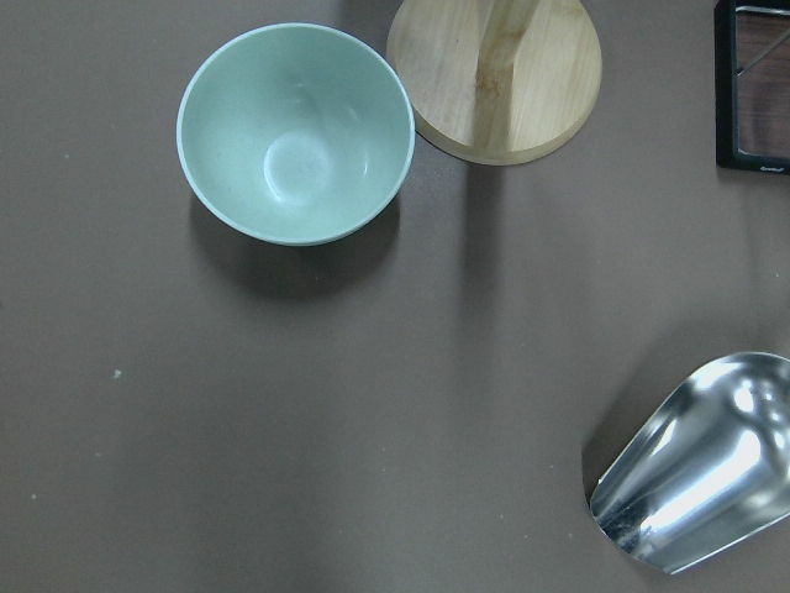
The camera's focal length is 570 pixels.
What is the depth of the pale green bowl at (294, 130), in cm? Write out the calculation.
Actual size ≈ 13.4 cm
Opposite edges: (214, 214), (376, 53)
Size in the image = √((376 − 214)² + (214 − 53)²) = 228 px
Distance from the camera = focal length × actual size ÷ size in the image = 570 × 13.4 ÷ 228 = 33.5 cm
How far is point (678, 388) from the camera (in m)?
0.34
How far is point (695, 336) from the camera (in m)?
0.38
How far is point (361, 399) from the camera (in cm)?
35.7
